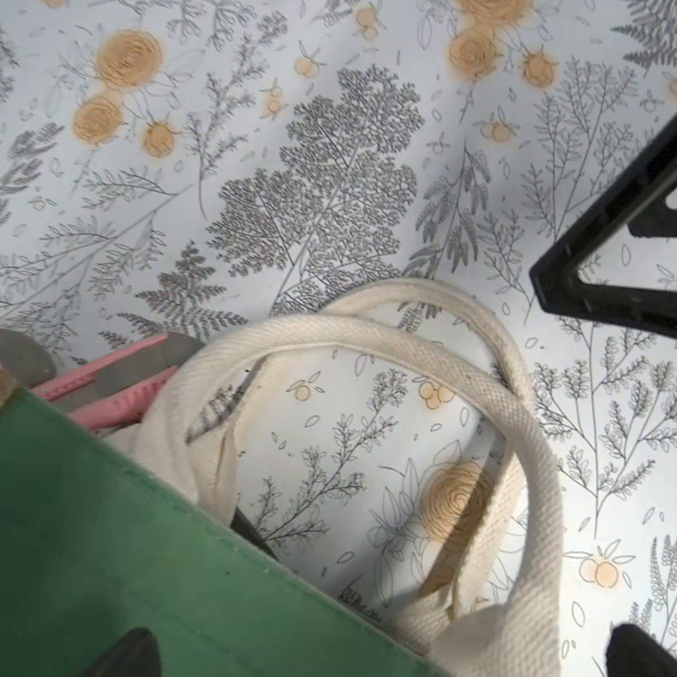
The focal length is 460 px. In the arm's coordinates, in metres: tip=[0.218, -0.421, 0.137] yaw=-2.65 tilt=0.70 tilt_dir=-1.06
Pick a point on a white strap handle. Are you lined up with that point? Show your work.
White strap handle: pixel (514, 669)
Going straight down, the gripper lands at: (380, 565)
Offset right in the picture ≈ 0.038 m
Offset up in the picture ≈ -0.017 m
Picture right, in the arm's axes = (cos(yaw), sin(yaw)) = (cos(-2.65), sin(-2.65)) = (-0.882, -0.472)
Picture up, in the arm's axes = (-sin(yaw), cos(yaw)) = (0.472, -0.882)
Move = offset right · picture right + offset up · picture up = 0.038 · (-0.882, -0.472) + (-0.017) · (0.472, -0.882) = (-0.042, -0.003) m
Target = tip + move = (0.218, -0.421) + (-0.042, -0.003) = (0.176, -0.424) m
Length of the move = √((-0.042)² + (-0.003)²) = 0.042 m
Lined up (within 0.02 m)? 0.042 ≥ 0.02, so no
